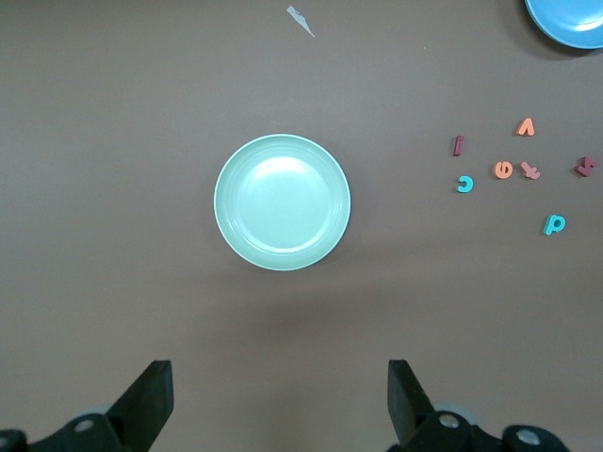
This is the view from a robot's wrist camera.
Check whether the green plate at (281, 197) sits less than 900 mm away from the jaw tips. yes
